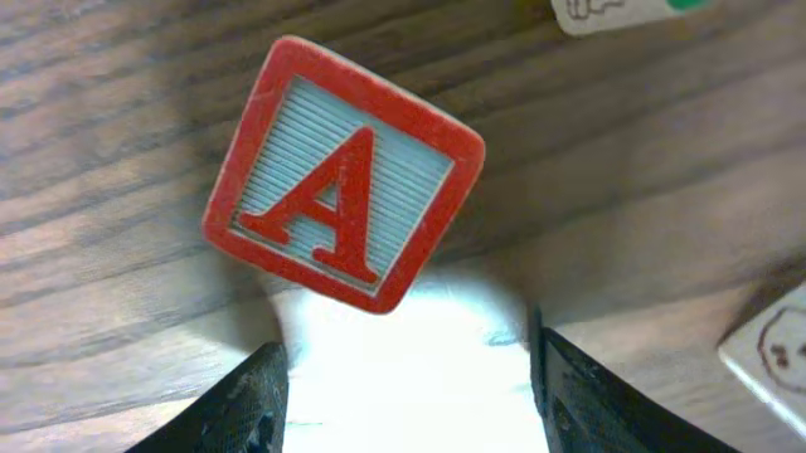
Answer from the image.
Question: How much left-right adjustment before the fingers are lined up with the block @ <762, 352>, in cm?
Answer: right: 8.3

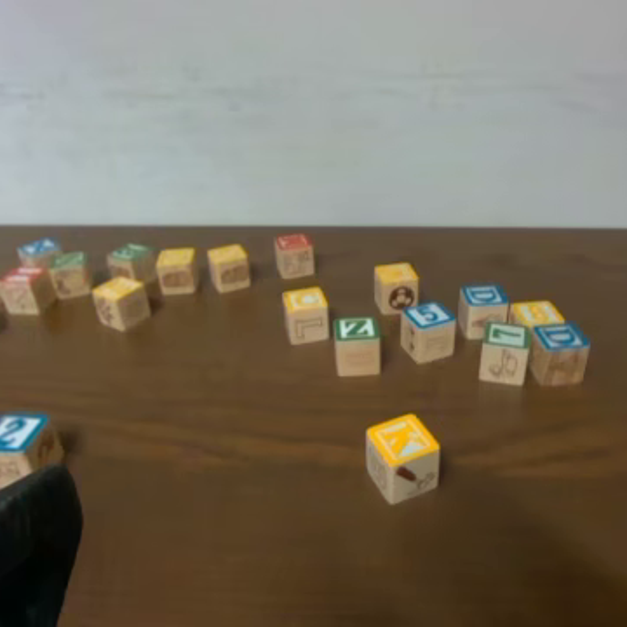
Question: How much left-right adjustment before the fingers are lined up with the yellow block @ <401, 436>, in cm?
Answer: right: 2.4

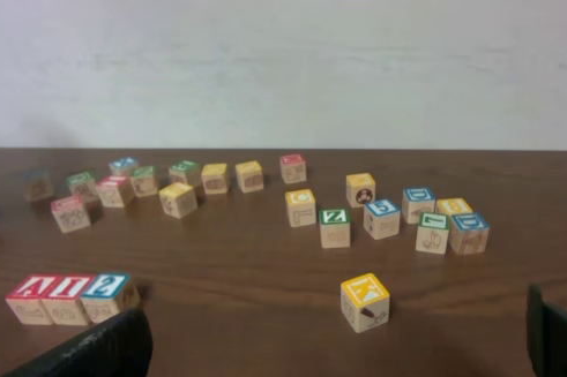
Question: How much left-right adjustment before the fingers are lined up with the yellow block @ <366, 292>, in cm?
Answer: right: 2.5

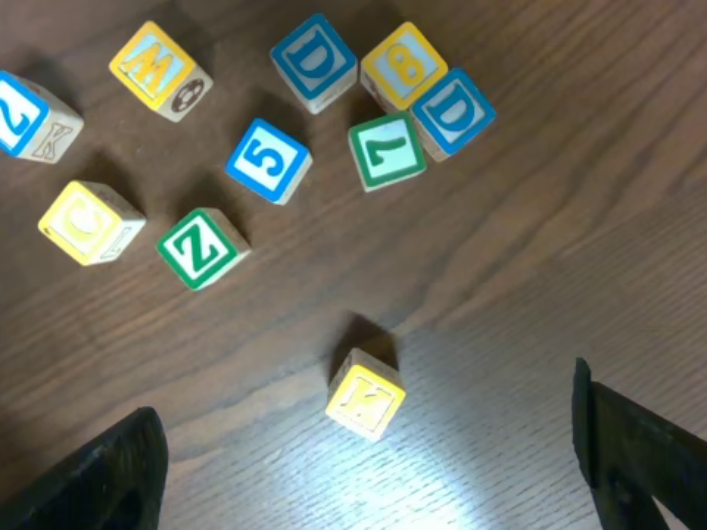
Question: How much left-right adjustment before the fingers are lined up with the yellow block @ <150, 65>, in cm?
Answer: left: 9.5

